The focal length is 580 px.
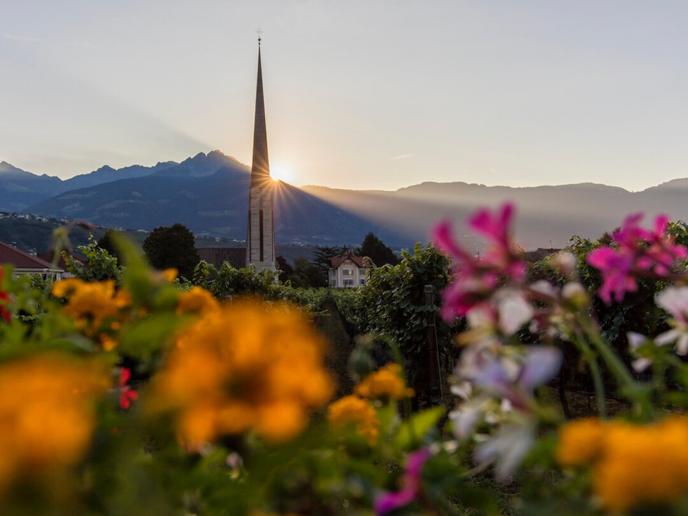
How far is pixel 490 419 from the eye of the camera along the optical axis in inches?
28.7

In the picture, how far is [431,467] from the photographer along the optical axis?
0.75m

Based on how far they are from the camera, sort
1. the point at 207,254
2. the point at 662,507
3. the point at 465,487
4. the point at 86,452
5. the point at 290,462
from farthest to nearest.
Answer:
the point at 207,254
the point at 465,487
the point at 290,462
the point at 86,452
the point at 662,507

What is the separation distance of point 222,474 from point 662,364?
69 cm

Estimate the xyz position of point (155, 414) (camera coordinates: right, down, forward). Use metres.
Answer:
(-0.16, 0.13, 0.48)

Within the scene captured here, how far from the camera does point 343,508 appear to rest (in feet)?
3.42

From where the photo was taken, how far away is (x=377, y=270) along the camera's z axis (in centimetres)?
1162

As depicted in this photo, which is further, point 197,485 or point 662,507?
point 197,485

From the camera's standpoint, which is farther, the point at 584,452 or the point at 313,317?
the point at 313,317

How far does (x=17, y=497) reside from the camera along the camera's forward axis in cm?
39

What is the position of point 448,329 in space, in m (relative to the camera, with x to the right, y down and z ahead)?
(1.64, 1.13, 9.13)

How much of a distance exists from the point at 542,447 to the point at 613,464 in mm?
292

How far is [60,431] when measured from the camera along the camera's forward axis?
0.38m

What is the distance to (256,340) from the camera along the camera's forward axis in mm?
494

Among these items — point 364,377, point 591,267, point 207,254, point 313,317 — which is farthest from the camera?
point 207,254

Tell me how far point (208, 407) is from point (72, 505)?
128 millimetres

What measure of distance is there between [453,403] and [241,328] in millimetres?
9574

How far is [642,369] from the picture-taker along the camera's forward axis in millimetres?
956

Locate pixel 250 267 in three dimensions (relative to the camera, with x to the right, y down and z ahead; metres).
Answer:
(-1.89, 0.19, 11.67)

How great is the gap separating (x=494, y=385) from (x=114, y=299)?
2.05ft

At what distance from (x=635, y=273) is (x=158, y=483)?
0.77 metres

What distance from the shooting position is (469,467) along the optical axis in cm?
708

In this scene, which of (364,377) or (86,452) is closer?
(86,452)
